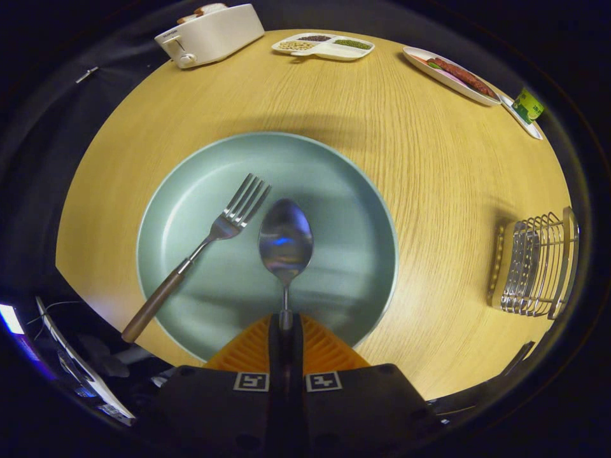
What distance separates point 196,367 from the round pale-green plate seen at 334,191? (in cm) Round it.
16
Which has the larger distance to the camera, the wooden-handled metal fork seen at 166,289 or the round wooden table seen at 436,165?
round wooden table
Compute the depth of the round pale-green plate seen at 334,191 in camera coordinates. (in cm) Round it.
16
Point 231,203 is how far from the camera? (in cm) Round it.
17
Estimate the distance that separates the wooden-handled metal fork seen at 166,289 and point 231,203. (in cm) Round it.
10
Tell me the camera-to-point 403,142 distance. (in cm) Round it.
17
